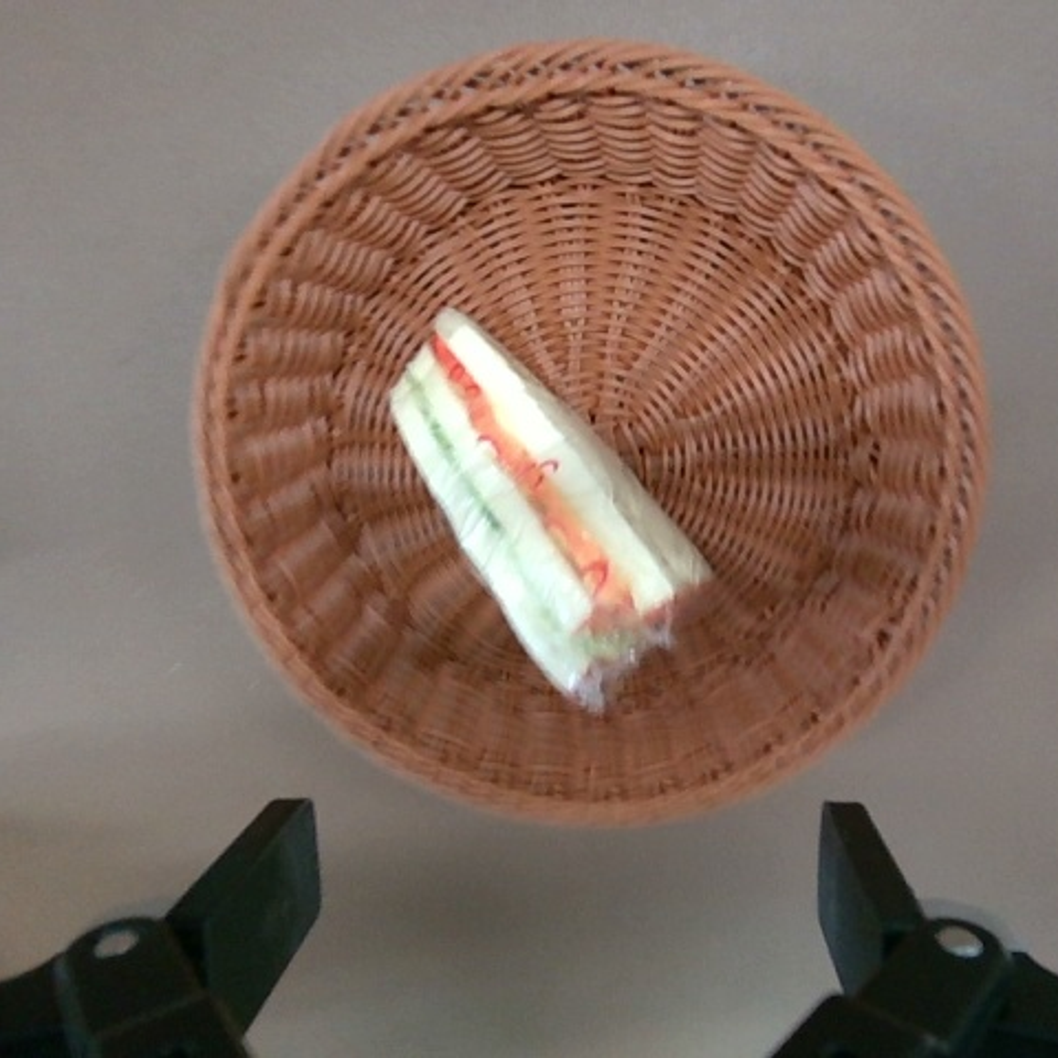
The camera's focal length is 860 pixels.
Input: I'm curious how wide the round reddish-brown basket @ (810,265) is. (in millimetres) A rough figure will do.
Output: Approximately 289 mm.
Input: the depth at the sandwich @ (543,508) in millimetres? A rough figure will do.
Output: Depth: 275 mm.
